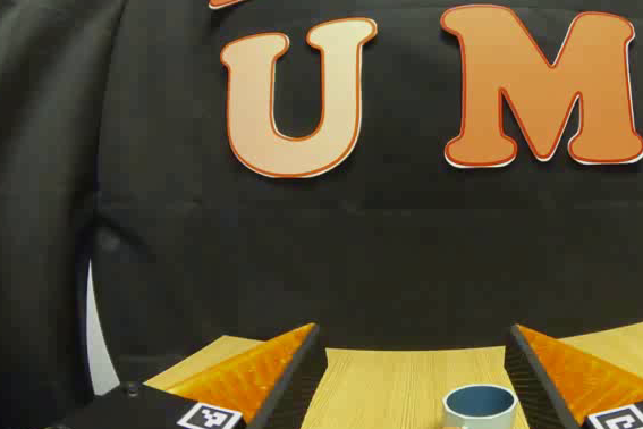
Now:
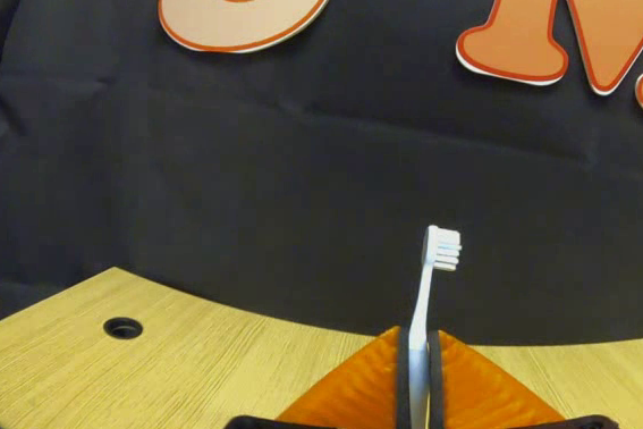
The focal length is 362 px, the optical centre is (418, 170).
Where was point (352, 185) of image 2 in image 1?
[399, 245]
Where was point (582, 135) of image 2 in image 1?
[540, 190]
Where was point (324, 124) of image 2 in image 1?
[375, 211]
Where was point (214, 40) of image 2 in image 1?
[285, 169]
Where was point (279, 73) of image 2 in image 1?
[335, 185]
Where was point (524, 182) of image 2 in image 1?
[505, 226]
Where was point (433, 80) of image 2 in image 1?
[433, 174]
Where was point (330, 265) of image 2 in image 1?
[395, 297]
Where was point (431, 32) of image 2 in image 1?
[425, 146]
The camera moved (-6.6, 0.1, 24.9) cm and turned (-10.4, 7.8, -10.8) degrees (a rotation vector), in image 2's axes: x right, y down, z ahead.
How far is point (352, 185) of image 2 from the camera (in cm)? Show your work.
Same point in image 1: (399, 245)
Lens distortion: too large to triangulate
Estimated depth: about 39.7 cm
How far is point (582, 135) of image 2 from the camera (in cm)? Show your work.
Same point in image 1: (540, 190)
Lens distortion: too large to triangulate
Estimated depth: about 38.6 cm
